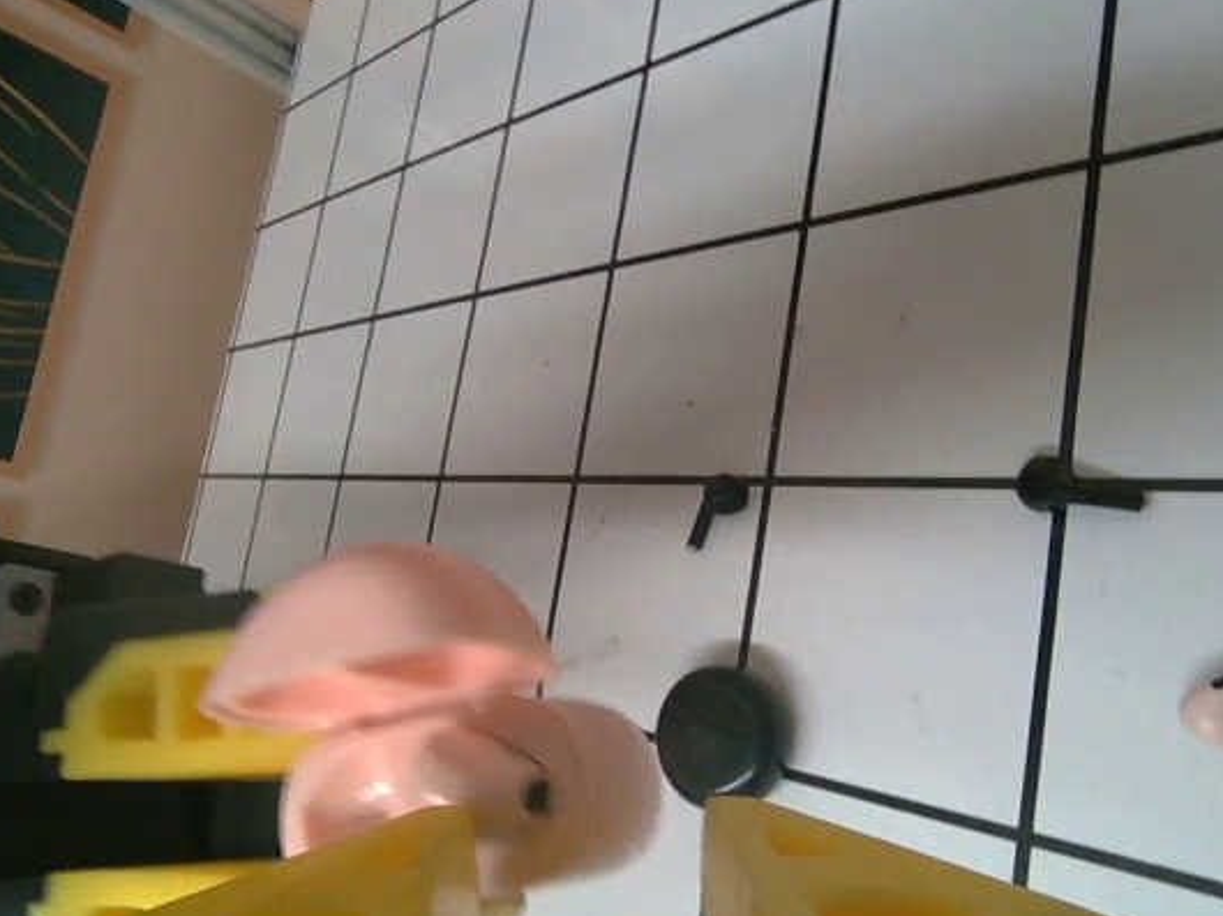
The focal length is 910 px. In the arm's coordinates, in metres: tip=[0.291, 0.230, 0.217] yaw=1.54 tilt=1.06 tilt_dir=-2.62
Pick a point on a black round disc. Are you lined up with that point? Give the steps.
Black round disc: at (721, 732)
Where the gripper would land if lowered straight down: (1142, 852)
Offset right in the picture ≈ -0.112 m
Offset up in the picture ≈ 0.041 m
Picture right, in the arm's axes = (cos(yaw), sin(yaw)) = (cos(1.54), sin(1.54)) = (0.031, 1.000)
Picture up, in the arm's axes = (-sin(yaw), cos(yaw)) = (-1.000, 0.031)
Move = offset right × picture right + offset up × picture up = -0.112 × (0.031, 1.000) + 0.041 × (-1.000, 0.031) = (-0.044, -0.111) m
Goal = tip + move = (0.291, 0.230) + (-0.044, -0.111) = (0.247, 0.119) m
Length of the move = √((-0.044)² + (-0.111)²) = 0.119 m
Lined up (within 0.02 m)? 0.119 ≥ 0.02, so no
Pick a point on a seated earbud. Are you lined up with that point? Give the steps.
Seated earbud: at (536, 797)
Where the gripper would land if lowered straight down: (1142, 852)
Offset right in the picture ≈ -0.006 m
Offset up in the picture ≈ 0.006 m
Picture right, in the arm's axes = (cos(yaw), sin(yaw)) = (cos(1.54), sin(1.54)) = (0.031, 1.000)
Picture up, in the arm's axes = (-sin(yaw), cos(yaw)) = (-1.000, 0.031)
Move = offset right × picture right + offset up × picture up = -0.006 × (0.031, 1.000) + 0.006 × (-1.000, 0.031) = (-0.006, -0.006) m
Goal = tip + move = (0.291, 0.230) + (-0.006, -0.006) = (0.285, 0.224) m
Length of the move = √((-0.006)² + (-0.006)²) = 0.008 m
Lined up (within 0.02 m)? 0.008 < 0.02, so yes
